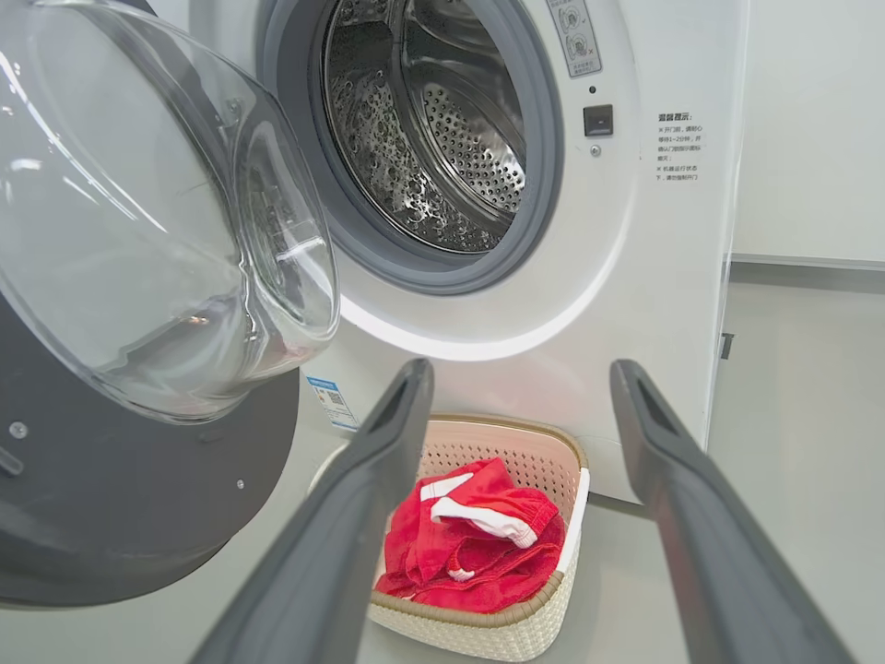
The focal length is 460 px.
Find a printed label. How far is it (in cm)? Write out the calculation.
Pixel: (682, 139)
Opposite edges: (680, 182), (682, 113)
Span in the image = √((682 − 680)² + (182 − 113)²) = 69 px
Physical span ≈ 4.3 cm
Depth = focal length × physical span ÷ span in the image = 460 × 4.3 ÷ 69 = 28.7 cm
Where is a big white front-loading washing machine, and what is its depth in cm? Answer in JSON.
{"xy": [572, 183], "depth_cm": 35.7}
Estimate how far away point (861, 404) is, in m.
0.633
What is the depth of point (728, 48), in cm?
25.6
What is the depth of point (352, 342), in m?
0.580
